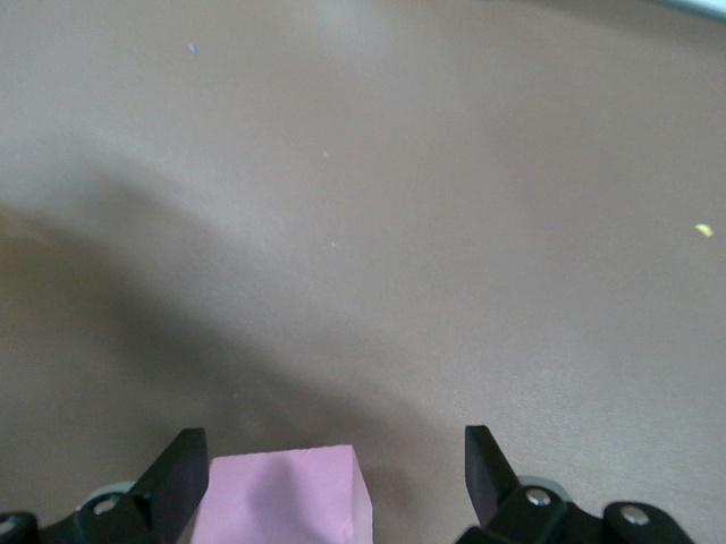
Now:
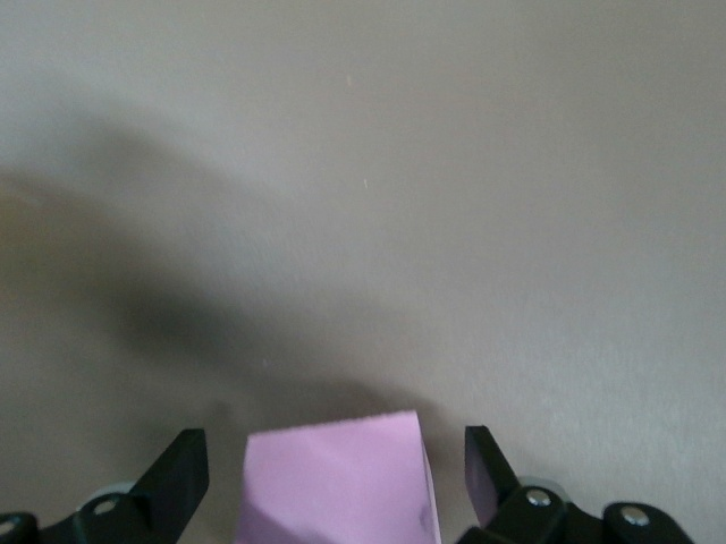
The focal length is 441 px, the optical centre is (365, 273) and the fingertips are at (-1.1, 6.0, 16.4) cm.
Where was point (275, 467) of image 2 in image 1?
[233, 486]
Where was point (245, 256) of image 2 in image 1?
[227, 300]
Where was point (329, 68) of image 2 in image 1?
[308, 143]
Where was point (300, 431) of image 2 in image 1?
[256, 456]
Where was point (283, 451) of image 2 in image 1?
[241, 472]
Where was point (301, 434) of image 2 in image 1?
[257, 457]
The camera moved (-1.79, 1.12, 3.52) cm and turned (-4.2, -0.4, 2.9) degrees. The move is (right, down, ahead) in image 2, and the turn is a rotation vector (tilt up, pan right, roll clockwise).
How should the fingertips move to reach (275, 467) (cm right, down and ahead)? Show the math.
Match in image 1: (233, 486)
Lens distortion: small
Without the rotation = (233, 486) rotated by (4.2, 0.4, -2.9) degrees = (250, 453)
Disparity in x = 250 - 275 = -25 px
Pixels from centre = 250 - 365 = -115 px
Depth = (focal length · move right - pixels from centre · move ahead) / disparity = (441 · (-1.79) - (-115) · 3.52) / (-25) = (-789.39 - (-404.8)) / (-25) = -384.59 / (-25) = 15.4 cm
Right of the camera = (x - centre x) · depth / focal length = (275 - 365) · 15.4 / 441 = -3.1 cm
Down from the camera = (y - centre y) · depth / focal length = (467 - 273) · 15.4 / 441 = 6.8 cm
From the fingertips = (right, down, depth) - fingertips = (-3.1, 6.8, 15.4) - (-1.1, 6.0, 16.4) = (-2.0, 0.8, -1.0) cm
If I closed now, would that point be between the fingertips? maybe
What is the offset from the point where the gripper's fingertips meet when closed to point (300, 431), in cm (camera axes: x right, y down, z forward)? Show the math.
Match in image 1: (256, 456)
Lens distortion: small
Without the rotation = (256, 456) rotated by (4.2, 0.4, -2.9) degrees = (271, 424)
Disparity in x = 271 - 300 = -29 px
Pixels from centre = 271 - 365 = -94 px
Depth = (focal length · move right - pixels from centre · move ahead) / disparity = (441 · (-1.79) - (-94) · 3.52) / (-29) = (-789.39 - (-330.88)) / (-29) = -458.51 / (-29) = 15.8 cm
Right of the camera = (x - centre x) · depth / focal length = (300 - 365) · 15.8 / 441 = -2.3 cm
Down from the camera = (y - centre y) · depth / focal length = (431 - 273) · 15.8 / 441 = 5.7 cm
From the fingertips = (right, down, depth) - fingertips = (-2.3, 5.7, 15.8) - (-1.1, 6.0, 16.4) = (-1.2, -0.3, -0.6) cm
If I closed now, would that point be between the fingertips? yes
